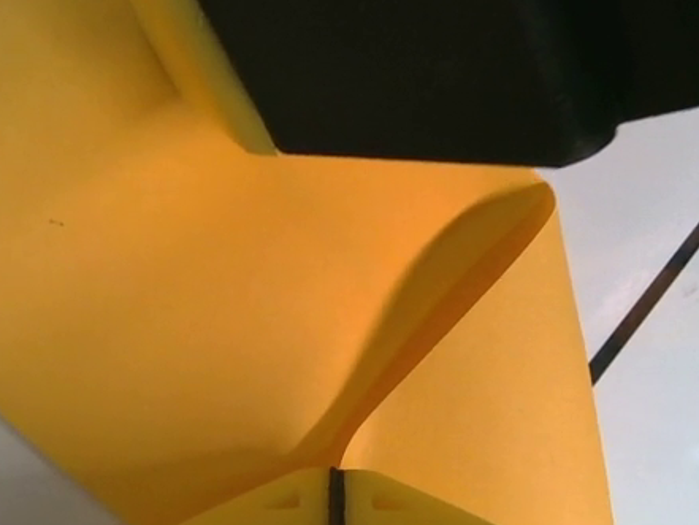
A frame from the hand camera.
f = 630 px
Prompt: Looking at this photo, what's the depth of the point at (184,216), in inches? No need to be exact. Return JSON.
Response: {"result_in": 4}

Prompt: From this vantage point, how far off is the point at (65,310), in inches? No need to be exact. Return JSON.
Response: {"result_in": 4}

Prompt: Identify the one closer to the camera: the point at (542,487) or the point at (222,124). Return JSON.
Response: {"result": "point at (222,124)"}

